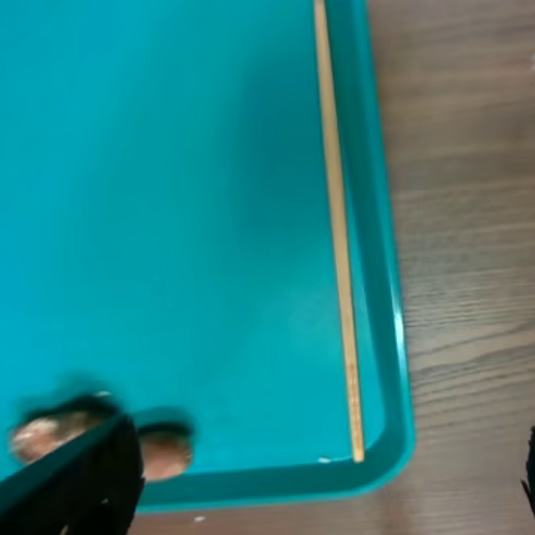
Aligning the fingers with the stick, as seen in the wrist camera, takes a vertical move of 61mm up.
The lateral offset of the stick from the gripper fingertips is 4mm left.
